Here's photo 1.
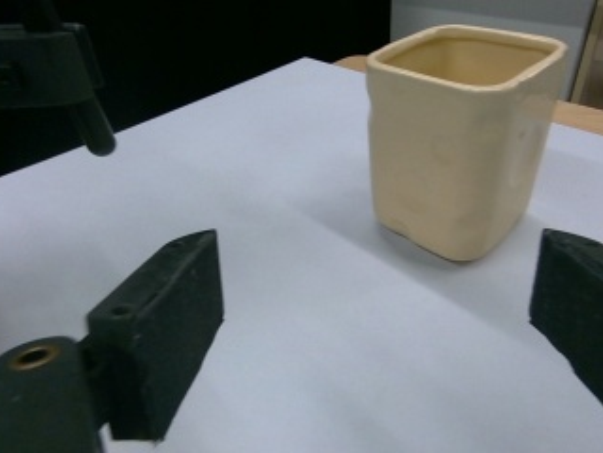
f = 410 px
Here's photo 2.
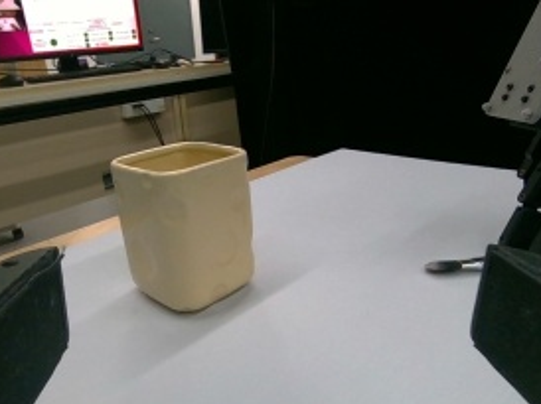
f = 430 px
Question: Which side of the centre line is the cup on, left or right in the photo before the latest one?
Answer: Right.

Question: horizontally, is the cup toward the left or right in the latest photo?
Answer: Left.

